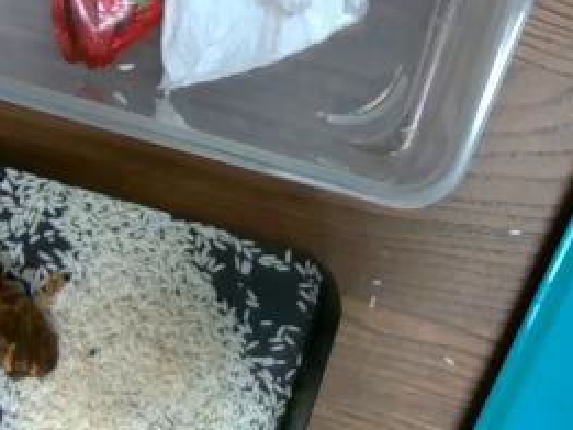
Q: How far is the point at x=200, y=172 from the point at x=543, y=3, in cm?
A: 17
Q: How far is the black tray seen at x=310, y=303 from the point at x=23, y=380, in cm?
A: 14
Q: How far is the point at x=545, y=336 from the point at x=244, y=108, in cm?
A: 17
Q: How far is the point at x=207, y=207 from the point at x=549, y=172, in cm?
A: 16
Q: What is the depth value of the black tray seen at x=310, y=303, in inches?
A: 13
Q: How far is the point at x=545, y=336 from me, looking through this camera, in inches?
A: 13
